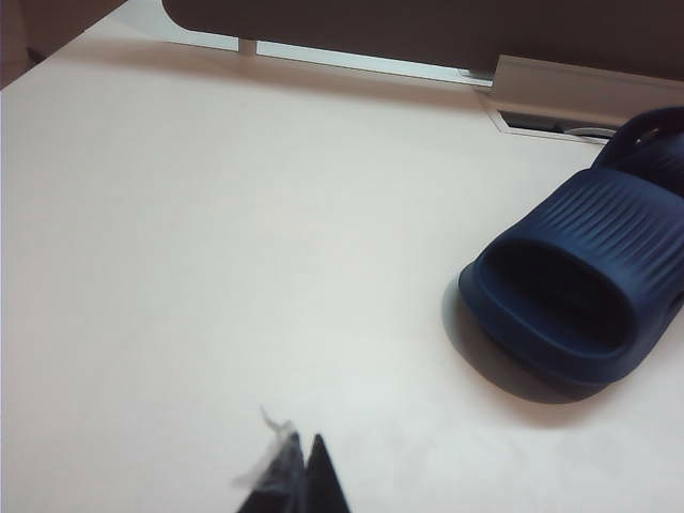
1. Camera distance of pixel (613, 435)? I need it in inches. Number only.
9.9
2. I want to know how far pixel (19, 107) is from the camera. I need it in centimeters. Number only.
43.9
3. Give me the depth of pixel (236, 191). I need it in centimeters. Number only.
38.2
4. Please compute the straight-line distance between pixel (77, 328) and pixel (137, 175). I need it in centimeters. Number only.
16.0
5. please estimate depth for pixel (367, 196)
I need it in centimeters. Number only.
40.5
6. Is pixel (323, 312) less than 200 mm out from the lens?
no
